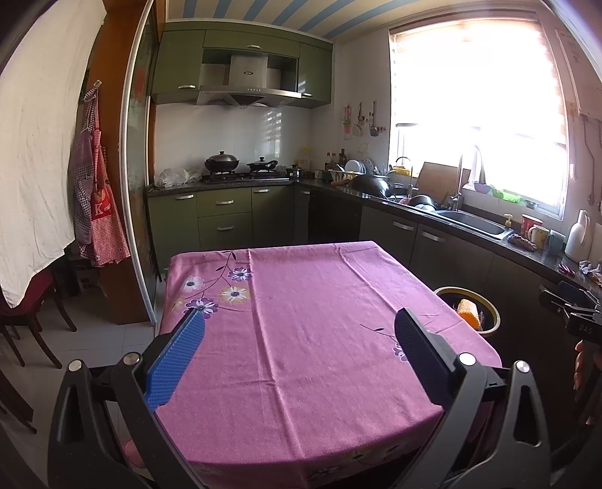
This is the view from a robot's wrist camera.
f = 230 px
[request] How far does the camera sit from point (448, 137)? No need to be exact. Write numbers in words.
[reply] One hundred twenty-four centimetres
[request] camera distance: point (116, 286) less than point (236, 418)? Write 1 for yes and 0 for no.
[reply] 0
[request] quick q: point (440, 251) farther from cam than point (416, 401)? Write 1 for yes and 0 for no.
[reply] 1
